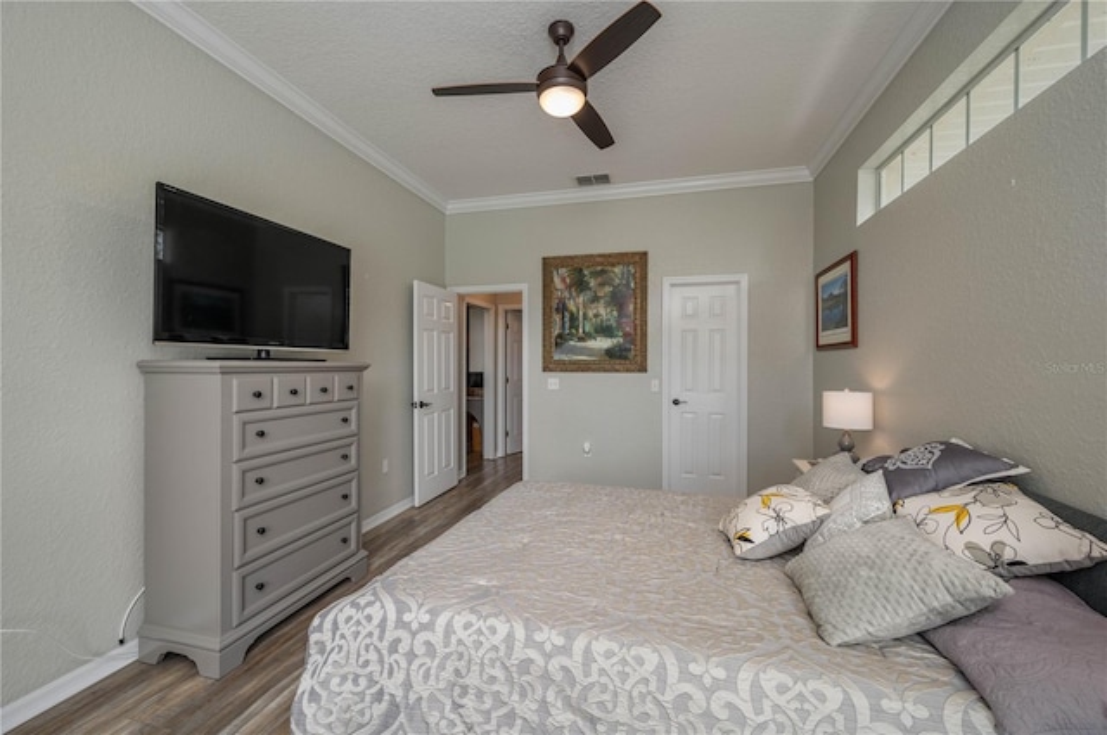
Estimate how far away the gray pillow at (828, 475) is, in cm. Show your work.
Edges: (806, 491), (851, 455)
Actual size ≈ 23.6 cm
Apparent size = sqrt((851 - 806)^2 + (491 - 455)^2) = 58 px
Focal length ≈ 440 px
Depth = focal length * actual size / apparent size = 440 * 23.6 / 58 = 179.0 cm
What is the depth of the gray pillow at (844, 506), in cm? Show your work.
Edges: (803, 547), (893, 510)
Actual size ≈ 31.7 cm
Apparent size = sqrt((893 - 803)^2 + (547 - 510)^2) = 97 px
Depth = focal length * actual size / apparent size = 440 * 31.7 / 97 = 143.8 cm
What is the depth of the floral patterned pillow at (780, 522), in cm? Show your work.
Edges: (733, 554), (821, 500)
Actual size ≈ 36.1 cm
Apparent size = sqrt((821 - 733)^2 + (554 - 500)^2) = 103 px
Depth = focal length * actual size / apparent size = 440 * 36.1 / 103 = 154.2 cm
